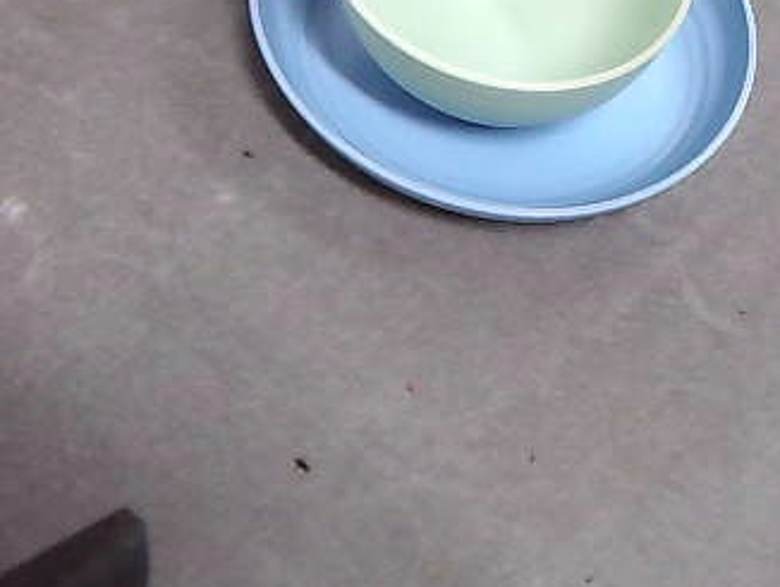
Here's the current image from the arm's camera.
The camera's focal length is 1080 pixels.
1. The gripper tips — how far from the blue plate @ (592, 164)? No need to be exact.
304 mm
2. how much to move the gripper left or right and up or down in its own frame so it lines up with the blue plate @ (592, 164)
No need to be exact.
14 mm right / 35 mm down
